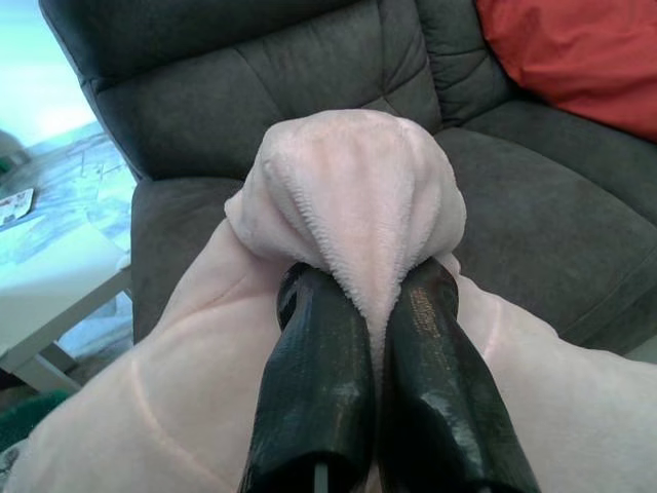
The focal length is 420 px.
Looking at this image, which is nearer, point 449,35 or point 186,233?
point 186,233

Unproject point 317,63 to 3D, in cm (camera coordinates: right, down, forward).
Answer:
(-2.8, -35.2, 82.1)

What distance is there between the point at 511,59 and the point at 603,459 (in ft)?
3.200

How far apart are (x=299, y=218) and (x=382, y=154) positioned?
2.2 centimetres

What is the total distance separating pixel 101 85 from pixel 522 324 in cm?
83.8

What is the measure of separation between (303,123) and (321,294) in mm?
43

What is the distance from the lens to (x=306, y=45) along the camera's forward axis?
81.5 cm

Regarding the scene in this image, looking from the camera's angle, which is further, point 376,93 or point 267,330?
point 376,93

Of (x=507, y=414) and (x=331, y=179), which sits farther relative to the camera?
(x=331, y=179)

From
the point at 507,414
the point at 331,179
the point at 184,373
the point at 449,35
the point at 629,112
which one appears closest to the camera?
the point at 507,414

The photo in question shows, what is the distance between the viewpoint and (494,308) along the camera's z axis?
13.1cm

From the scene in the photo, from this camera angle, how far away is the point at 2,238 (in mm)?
1882

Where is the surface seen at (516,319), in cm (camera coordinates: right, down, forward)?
(5.9, 2.5, 13.3)

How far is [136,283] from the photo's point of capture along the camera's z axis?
57.6cm

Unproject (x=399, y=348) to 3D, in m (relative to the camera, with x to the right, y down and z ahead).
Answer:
(0.010, 0.016, 0.061)

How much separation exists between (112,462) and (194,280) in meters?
0.051

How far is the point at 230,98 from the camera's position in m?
0.771

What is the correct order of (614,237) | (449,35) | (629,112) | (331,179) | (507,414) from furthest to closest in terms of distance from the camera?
(449,35) → (629,112) → (614,237) → (331,179) → (507,414)

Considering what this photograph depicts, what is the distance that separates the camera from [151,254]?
0.601 m

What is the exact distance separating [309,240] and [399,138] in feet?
0.100

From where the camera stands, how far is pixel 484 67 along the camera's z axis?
0.938 m

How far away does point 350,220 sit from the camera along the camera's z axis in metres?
0.076

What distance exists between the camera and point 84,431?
0.355 feet
